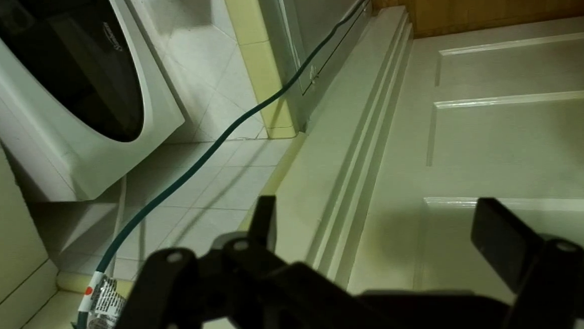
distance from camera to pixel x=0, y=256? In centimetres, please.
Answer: It's about 45.1 cm away.
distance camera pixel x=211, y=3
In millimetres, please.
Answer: Somewhere near 582 mm.
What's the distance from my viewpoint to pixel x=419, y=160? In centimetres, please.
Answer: About 73.8 cm.
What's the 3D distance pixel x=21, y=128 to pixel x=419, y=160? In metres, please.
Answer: Roughly 0.655 m.
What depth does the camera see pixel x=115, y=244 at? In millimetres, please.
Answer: Roughly 397 mm.
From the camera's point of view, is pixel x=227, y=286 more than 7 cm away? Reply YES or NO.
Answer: YES
